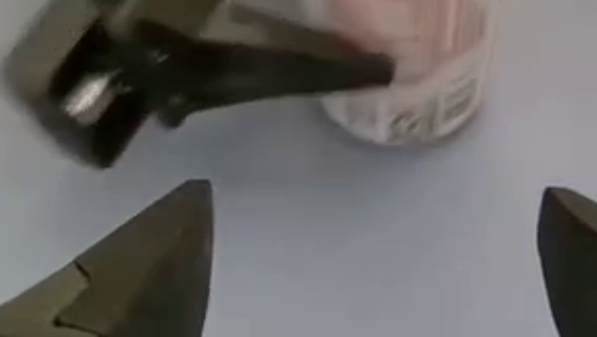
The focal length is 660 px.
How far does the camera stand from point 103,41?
0.18m

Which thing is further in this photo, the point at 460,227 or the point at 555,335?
the point at 460,227

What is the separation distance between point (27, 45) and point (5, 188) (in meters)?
0.10

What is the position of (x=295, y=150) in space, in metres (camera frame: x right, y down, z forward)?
(-0.001, -0.007, 0.252)

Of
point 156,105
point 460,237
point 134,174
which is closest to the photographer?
point 156,105

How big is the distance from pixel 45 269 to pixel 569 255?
19.4cm

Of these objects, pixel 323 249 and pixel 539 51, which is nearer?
pixel 323 249

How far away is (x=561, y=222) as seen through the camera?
0.10 meters

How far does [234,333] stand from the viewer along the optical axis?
0.715 ft

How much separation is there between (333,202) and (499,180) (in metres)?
0.06

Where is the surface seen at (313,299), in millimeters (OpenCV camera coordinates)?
(5, 43, 221)

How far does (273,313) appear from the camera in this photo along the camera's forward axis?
0.720ft

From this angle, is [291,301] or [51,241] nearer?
[291,301]

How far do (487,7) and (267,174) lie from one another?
0.10m

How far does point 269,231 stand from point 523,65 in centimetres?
12.3

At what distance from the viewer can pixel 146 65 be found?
18.6 cm

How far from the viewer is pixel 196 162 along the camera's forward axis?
254 mm

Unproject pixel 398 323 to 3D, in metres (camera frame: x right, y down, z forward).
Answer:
(0.032, 0.049, 0.213)

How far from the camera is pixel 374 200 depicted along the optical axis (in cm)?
23.7

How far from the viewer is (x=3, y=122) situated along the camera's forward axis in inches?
10.84

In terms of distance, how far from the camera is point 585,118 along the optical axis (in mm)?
245

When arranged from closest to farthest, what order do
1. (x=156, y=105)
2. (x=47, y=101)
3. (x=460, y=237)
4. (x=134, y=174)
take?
1. (x=47, y=101)
2. (x=156, y=105)
3. (x=460, y=237)
4. (x=134, y=174)

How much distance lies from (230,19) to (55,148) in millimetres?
118
